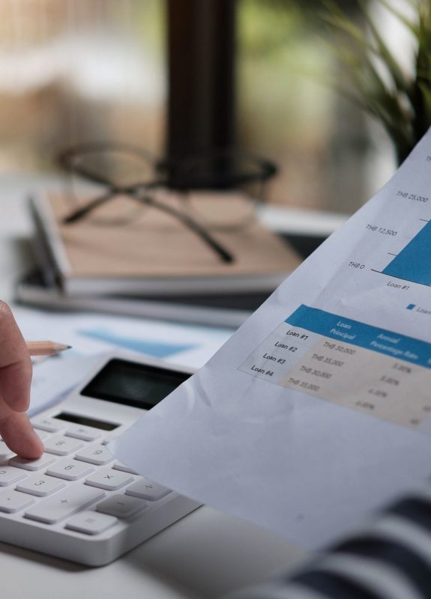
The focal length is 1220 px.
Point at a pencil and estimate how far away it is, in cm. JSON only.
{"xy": [45, 347], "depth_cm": 55.7}
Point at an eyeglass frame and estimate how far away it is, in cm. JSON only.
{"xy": [157, 183], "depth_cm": 89.0}
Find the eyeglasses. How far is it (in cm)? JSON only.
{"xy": [162, 179], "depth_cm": 90.9}
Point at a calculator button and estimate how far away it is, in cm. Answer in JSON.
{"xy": [64, 504], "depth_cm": 49.4}
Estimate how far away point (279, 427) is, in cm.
47.9
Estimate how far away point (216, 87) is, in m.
1.260
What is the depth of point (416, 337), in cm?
49.0
